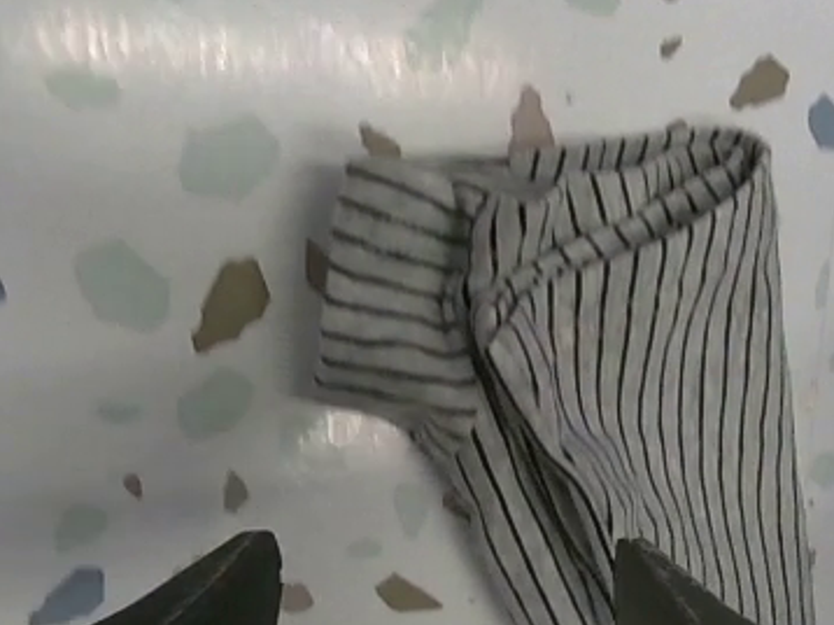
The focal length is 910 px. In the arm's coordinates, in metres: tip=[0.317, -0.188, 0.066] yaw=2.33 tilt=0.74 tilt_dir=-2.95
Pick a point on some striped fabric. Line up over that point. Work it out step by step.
Striped fabric: pixel (560, 313)
Where the gripper would land: (339, 463)
Offset right in the image ≈ 0.044 m
Offset up in the image ≈ 0.032 m
Image right, in the arm's axes = (cos(yaw), sin(yaw)) = (cos(2.33), sin(2.33)) = (-0.688, 0.725)
Image up, in the arm's axes = (-sin(yaw), cos(yaw)) = (-0.725, -0.688)
Move = offset right * image right + offset up * image up = 0.044 * (-0.688, 0.725) + 0.032 * (-0.725, -0.688) = (-0.053, 0.010) m
Target = tip + move = (0.317, -0.188) + (-0.053, 0.010) = (0.264, -0.178) m
Length of the move = sqrt((-0.053)^2 + 0.010^2) = 0.054 m
Lined up to begin with (within 0.02 m)? 0.054 >= 0.02, so no
